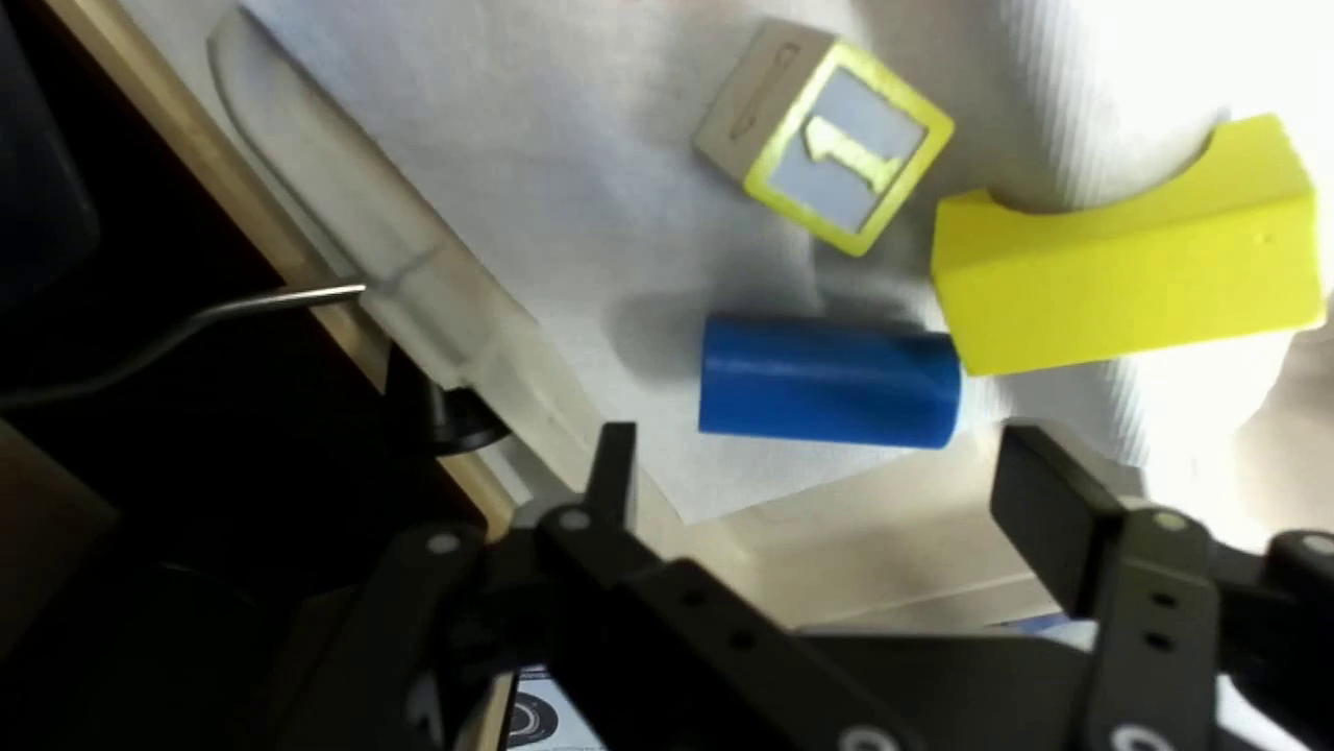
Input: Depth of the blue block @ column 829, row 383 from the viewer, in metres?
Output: about 0.182 metres
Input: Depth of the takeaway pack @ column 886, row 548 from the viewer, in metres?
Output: about 0.250 metres
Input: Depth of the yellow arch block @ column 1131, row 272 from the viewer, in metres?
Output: about 0.140 metres
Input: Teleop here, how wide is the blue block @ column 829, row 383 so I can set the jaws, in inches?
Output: about 1.2 inches
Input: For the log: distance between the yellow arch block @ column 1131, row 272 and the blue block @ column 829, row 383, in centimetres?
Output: about 6.6 centimetres
